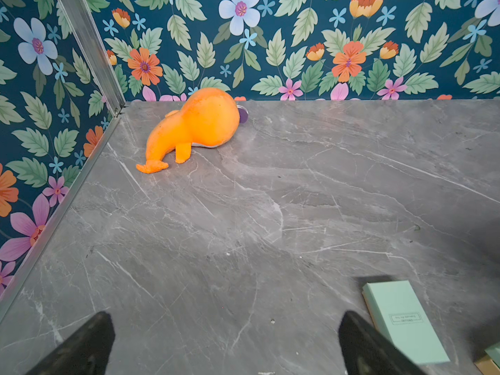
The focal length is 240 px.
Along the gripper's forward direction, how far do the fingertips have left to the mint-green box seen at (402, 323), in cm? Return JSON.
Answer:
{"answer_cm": 11}
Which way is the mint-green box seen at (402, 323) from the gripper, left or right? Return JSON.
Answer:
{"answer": "right"}
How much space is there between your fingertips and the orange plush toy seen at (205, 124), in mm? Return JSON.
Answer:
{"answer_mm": 385}
